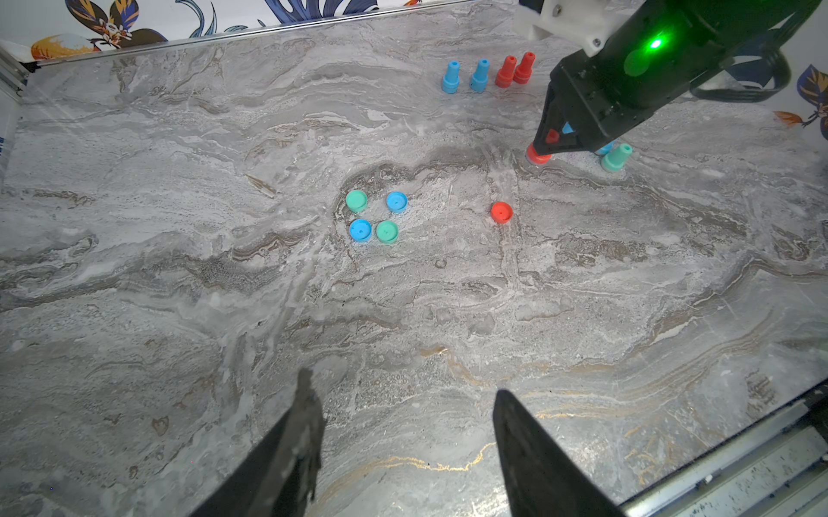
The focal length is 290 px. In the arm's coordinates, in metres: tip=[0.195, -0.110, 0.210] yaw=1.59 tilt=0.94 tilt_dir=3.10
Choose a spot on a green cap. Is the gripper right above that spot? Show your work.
Green cap: at (355, 200)
Going straight down, the gripper lands at: (392, 403)
Offset right in the picture ≈ -0.051 m
Offset up in the picture ≈ 0.212 m
Picture right, in the arm's axes = (cos(yaw), sin(yaw)) = (cos(1.59), sin(1.59)) = (-0.019, 1.000)
Picture up, in the arm's axes = (-sin(yaw), cos(yaw)) = (-1.000, -0.019)
Move = offset right · picture right + offset up · picture up = -0.051 · (-0.019, 1.000) + 0.212 · (-1.000, -0.019) = (-0.211, -0.055) m
Target = tip + move = (0.195, -0.110) + (-0.211, -0.055) = (-0.016, -0.165) m
Distance to move = √((-0.211)² + (-0.055)²) = 0.218 m
Lined up (within 0.02 m)? 0.218 ≥ 0.02, so no
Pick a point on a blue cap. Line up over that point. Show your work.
Blue cap: at (360, 227)
Going straight down, the gripper lands at: (392, 403)
Offset right in the picture ≈ -0.042 m
Offset up in the picture ≈ 0.176 m
Picture right, in the arm's axes = (cos(yaw), sin(yaw)) = (cos(1.59), sin(1.59)) = (-0.019, 1.000)
Picture up, in the arm's axes = (-sin(yaw), cos(yaw)) = (-1.000, -0.019)
Move = offset right · picture right + offset up · picture up = -0.042 · (-0.019, 1.000) + 0.176 · (-1.000, -0.019) = (-0.175, -0.045) m
Target = tip + move = (0.195, -0.110) + (-0.175, -0.045) = (0.020, -0.155) m
Distance to move = √((-0.175)² + (-0.045)²) = 0.181 m
Lined up before the move (within 0.02 m)? 0.181 ≥ 0.02, so no
